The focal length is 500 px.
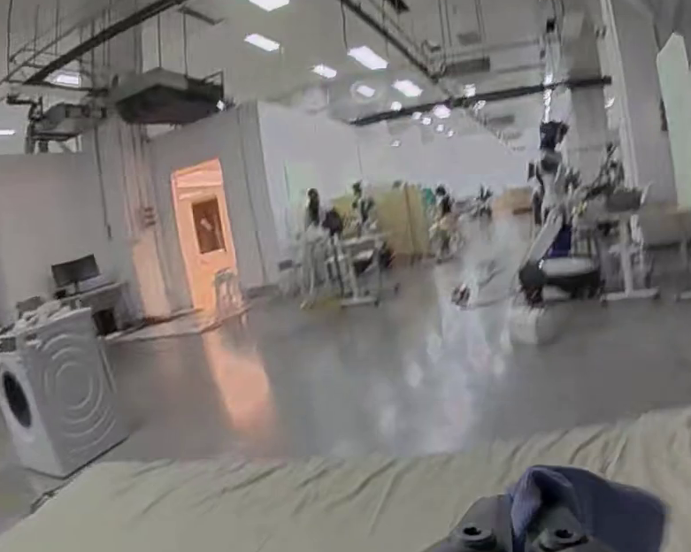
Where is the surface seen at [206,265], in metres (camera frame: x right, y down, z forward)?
(-2.206, -0.161, 7.889)

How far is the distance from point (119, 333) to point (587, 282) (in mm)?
6611

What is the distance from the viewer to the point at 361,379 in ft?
10.87

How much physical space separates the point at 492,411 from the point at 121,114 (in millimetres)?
7141

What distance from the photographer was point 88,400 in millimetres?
2838

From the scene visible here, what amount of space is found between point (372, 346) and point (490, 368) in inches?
50.89

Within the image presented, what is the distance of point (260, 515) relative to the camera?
1027 millimetres

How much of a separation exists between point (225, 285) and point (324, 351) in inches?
135.01

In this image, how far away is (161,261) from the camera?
8088 mm

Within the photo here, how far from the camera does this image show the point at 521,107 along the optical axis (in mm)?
6693

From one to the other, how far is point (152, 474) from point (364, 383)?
78.33 inches

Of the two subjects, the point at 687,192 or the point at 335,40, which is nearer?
the point at 687,192

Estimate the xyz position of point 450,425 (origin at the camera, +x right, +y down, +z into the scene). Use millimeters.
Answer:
(477, 716, 2289)

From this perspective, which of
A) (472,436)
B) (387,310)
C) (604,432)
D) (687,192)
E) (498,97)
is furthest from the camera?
(498,97)

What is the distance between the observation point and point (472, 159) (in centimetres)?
693.2

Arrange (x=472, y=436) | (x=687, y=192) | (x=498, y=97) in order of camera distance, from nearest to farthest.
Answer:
1. (x=472, y=436)
2. (x=687, y=192)
3. (x=498, y=97)

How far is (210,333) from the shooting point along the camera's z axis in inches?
240.67

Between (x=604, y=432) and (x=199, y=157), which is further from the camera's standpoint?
(x=199, y=157)

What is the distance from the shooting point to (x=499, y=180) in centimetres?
682.6

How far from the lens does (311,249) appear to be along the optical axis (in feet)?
23.14

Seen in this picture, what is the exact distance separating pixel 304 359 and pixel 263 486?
2978 millimetres

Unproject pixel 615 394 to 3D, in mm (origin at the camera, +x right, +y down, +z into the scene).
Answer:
(1255, 576, 2092)

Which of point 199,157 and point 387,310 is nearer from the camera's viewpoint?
point 387,310
